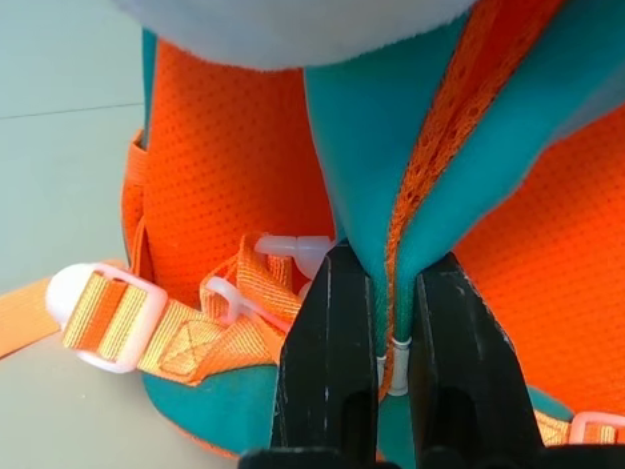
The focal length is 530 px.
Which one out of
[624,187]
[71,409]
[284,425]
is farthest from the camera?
[71,409]

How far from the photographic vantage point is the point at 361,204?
103mm

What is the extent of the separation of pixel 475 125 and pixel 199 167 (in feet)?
0.288

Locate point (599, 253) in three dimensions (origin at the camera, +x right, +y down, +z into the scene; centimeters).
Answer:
(7.4, 0.5, 13.2)

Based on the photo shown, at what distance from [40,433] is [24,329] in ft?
0.179

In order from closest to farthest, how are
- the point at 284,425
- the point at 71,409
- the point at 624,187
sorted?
the point at 284,425 → the point at 624,187 → the point at 71,409

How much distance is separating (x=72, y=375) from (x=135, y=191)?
0.353 ft

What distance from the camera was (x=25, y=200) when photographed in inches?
12.84

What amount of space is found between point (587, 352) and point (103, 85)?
430mm

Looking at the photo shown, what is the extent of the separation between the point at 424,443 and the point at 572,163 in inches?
3.46

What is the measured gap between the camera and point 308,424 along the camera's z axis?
0.079m

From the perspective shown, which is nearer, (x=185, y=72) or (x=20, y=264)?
(x=185, y=72)

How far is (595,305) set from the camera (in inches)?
5.17

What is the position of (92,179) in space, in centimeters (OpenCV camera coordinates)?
(-14.3, -3.6, 34.9)

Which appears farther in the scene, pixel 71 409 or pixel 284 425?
pixel 71 409

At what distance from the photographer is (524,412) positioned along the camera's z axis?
78 mm

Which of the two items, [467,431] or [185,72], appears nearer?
[467,431]

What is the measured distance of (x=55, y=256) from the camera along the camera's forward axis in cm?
29.3

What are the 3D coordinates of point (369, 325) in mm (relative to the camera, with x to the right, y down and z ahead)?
(10, 16, 94)

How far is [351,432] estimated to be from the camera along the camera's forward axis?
8.2 centimetres

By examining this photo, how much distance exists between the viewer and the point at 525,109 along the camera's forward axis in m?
0.091

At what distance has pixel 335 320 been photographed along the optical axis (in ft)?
0.312
